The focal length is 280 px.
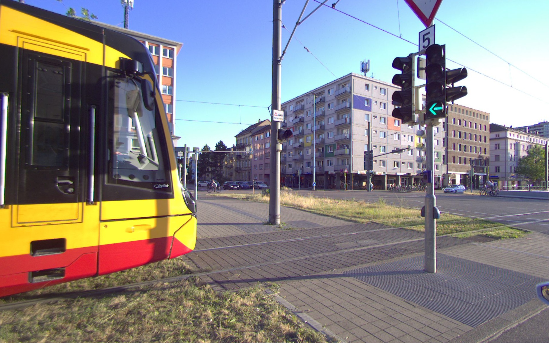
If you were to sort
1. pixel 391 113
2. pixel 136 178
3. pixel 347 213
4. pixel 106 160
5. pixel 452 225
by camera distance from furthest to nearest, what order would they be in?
pixel 347 213 > pixel 452 225 > pixel 391 113 > pixel 136 178 > pixel 106 160

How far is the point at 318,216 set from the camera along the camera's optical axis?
10.6 meters

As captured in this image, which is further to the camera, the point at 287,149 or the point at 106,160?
the point at 287,149

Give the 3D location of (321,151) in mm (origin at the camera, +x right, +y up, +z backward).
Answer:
(9317, 4402, -58555)

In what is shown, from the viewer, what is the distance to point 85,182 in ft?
10.7

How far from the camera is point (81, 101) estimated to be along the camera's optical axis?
10.9 feet

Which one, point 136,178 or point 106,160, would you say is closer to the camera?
point 106,160

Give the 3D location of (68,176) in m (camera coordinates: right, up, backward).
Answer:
(-2.36, -0.04, -3.19)

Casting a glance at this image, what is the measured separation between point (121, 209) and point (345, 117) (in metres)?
52.0

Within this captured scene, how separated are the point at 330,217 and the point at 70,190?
337 inches

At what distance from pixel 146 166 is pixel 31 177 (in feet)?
5.02

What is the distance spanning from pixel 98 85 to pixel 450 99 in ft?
16.7

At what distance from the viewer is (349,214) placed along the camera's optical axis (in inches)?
432

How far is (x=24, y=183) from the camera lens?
2963mm

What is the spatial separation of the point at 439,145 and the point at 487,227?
66.9 m

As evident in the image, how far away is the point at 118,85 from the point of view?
195 inches

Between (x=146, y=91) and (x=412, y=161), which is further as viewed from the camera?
(x=412, y=161)

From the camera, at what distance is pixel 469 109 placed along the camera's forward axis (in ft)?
242

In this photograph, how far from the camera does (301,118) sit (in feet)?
214

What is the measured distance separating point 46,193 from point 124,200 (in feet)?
2.52

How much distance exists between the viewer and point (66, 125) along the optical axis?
3.18m

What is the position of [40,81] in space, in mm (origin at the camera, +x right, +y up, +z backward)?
(-3727, 1405, -4445)

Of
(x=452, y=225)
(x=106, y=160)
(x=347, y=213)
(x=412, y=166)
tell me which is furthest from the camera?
(x=412, y=166)
